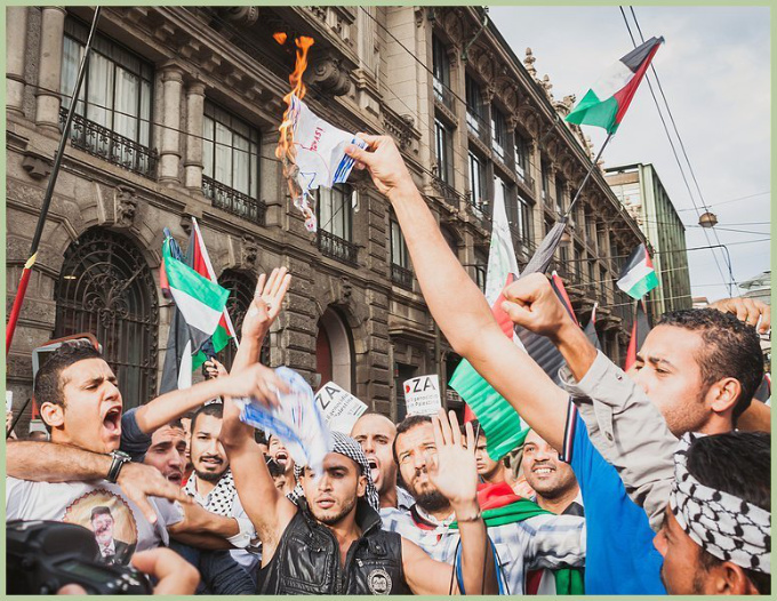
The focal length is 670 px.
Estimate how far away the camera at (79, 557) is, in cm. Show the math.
Opposite edges: (6, 582), (151, 583)
True size ≈ 31.1 cm
Apparent size = √((151 - 6)² + (583 - 582)²) = 145 px
Depth = focal length · true size / apparent size = 670 · 31.1 / 145 = 143.7 cm
